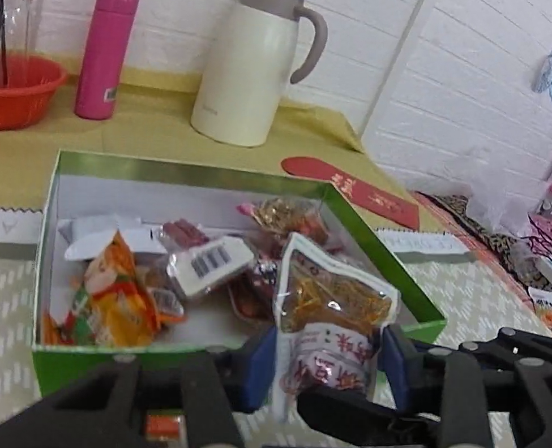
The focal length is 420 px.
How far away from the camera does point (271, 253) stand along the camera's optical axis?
338 mm

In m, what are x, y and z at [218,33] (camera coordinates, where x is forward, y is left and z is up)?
(0.640, 0.104, 0.311)

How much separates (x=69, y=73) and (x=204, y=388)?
0.640 m

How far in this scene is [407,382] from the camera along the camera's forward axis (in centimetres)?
10.6

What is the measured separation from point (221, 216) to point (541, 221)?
1.204m

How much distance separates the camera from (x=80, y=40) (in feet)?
1.840

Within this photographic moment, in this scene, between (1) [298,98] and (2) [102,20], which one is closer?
(2) [102,20]

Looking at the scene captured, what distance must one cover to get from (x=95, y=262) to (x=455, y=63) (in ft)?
2.849

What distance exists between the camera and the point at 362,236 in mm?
386

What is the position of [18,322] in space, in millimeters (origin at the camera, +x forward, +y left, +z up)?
(246, 181, -65)

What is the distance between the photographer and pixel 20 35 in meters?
0.433

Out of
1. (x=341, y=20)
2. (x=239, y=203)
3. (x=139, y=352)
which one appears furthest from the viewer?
(x=341, y=20)

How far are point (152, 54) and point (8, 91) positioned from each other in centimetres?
27.2

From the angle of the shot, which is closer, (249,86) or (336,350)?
(336,350)

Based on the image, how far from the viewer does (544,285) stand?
2.544ft

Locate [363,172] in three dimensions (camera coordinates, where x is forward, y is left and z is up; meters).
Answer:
(0.722, -0.152, 0.091)

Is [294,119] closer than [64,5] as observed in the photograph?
No

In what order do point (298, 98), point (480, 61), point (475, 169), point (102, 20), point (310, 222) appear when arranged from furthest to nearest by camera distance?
point (475, 169), point (480, 61), point (298, 98), point (102, 20), point (310, 222)

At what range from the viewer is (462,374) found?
0.275ft

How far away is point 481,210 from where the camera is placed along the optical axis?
92.1 centimetres

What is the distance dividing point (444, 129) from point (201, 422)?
3.298ft

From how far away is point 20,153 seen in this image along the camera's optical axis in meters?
0.416

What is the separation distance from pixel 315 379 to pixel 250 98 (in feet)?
1.707
